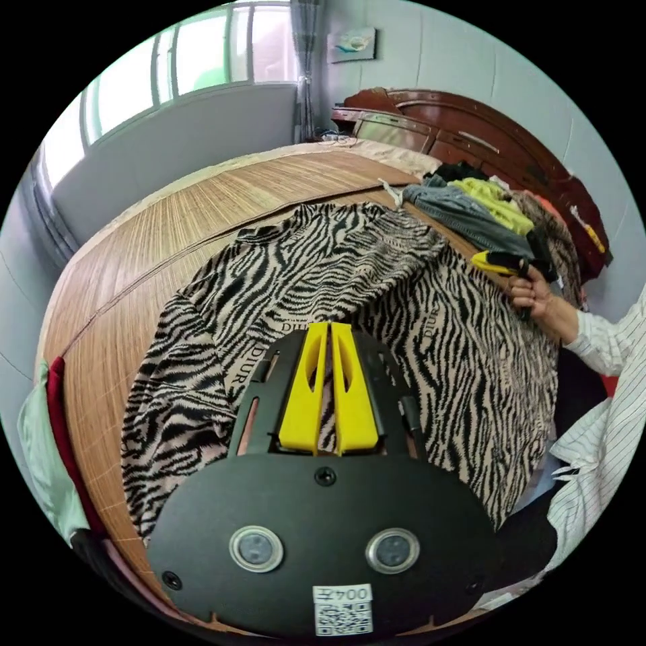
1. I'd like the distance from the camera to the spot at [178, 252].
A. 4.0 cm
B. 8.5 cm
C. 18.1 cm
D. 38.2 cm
D.
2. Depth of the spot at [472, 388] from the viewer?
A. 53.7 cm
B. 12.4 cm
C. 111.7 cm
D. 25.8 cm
D.
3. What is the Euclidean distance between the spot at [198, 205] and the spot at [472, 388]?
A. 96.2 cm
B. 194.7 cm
A.
